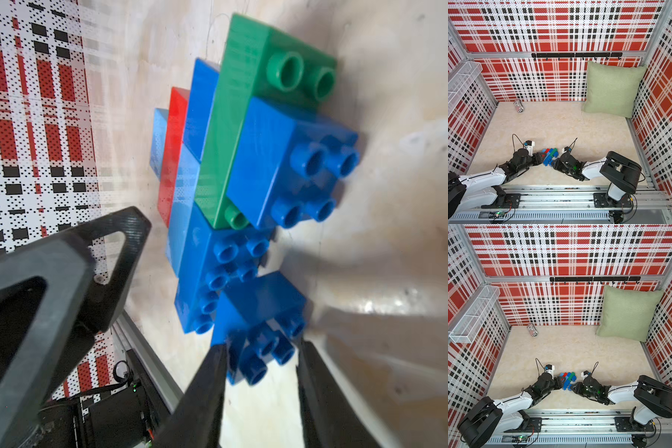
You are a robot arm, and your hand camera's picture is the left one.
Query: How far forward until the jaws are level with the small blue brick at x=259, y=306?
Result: 0.4 inches
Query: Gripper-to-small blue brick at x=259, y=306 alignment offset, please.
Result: 0.0 inches to the left, 0.7 inches up
